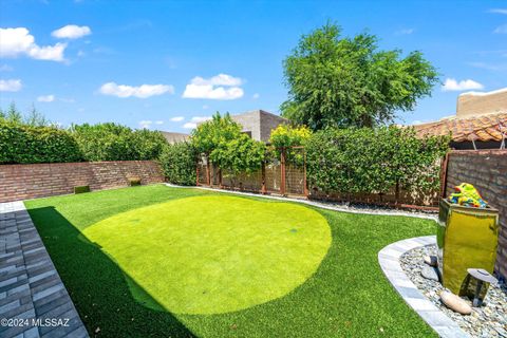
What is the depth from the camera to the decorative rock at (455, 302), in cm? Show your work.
Edges: (440, 294), (471, 312)
True size across the view: about 44.5 cm
Apparent size = sqrt((471 - 440)^2 + (312 - 294)^2) = 36 px
Focal length: about 210 px
Distance from the camera = focal length * true size / apparent size = 210 * 44.5 / 36 = 259.6 cm
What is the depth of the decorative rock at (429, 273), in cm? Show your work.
Edges: (420, 272), (438, 277)
True size across the view: about 29.8 cm
Apparent size = sqrt((438 - 420)^2 + (277 - 272)^2) = 19 px
Distance from the camera = focal length * true size / apparent size = 210 * 29.8 / 19 = 329.4 cm
